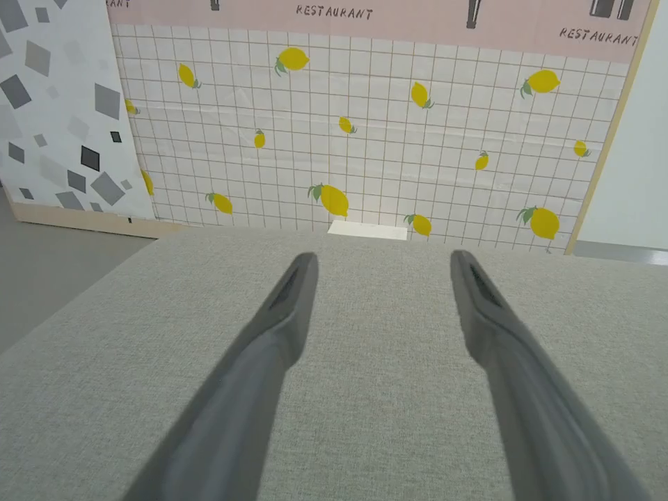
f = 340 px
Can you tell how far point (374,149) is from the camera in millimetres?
875 mm

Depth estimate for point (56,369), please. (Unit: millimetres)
280 mm

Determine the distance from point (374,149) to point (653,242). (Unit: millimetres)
980 mm

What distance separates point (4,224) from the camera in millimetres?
1265 mm

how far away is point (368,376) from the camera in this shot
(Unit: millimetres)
256 mm

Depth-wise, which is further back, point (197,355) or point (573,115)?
point (573,115)

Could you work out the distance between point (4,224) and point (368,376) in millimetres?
1564 mm

